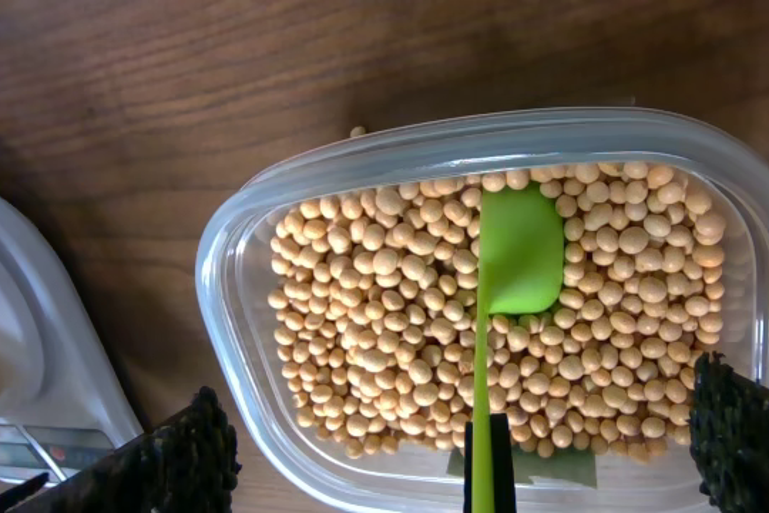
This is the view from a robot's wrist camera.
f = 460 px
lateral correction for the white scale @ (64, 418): left
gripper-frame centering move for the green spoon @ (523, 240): 2.2 cm to the right; 2.0 cm up
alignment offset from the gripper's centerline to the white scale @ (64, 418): 22.5 cm to the left; 12.9 cm down
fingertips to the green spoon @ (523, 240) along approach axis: 4.9 cm
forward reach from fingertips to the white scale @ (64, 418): 13.2 cm
